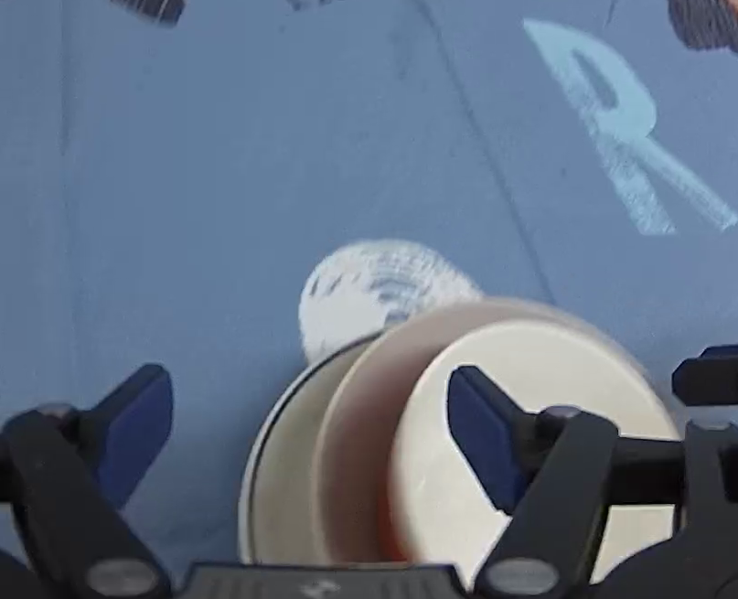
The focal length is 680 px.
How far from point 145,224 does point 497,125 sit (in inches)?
9.19

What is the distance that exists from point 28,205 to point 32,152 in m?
0.03

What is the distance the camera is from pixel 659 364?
1.230 ft

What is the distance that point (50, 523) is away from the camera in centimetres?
6.9

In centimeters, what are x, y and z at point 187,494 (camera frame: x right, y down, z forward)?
(-7.3, 8.2, 26.8)

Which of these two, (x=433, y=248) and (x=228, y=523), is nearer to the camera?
(x=228, y=523)

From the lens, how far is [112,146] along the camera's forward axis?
33.4cm

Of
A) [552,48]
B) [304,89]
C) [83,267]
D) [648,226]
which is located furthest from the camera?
[552,48]

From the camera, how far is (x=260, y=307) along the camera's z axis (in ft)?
1.05

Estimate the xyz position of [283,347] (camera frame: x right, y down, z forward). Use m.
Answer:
(-0.039, 0.023, 0.314)

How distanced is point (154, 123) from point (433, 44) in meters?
0.21

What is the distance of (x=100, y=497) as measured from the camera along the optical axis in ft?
0.24

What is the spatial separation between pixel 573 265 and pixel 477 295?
7.2 cm

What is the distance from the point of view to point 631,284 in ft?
1.30

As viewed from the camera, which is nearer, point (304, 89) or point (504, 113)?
point (304, 89)

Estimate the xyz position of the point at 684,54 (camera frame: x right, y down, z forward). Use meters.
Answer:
(0.299, -0.219, 0.561)

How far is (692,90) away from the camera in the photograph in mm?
533

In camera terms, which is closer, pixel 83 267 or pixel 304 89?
pixel 83 267

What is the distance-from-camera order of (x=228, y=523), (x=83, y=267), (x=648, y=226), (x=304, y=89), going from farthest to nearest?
(x=648, y=226), (x=304, y=89), (x=83, y=267), (x=228, y=523)

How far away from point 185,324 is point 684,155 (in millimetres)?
391

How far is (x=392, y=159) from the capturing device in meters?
0.39

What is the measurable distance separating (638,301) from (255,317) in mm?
229

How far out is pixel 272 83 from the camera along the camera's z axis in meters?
0.39
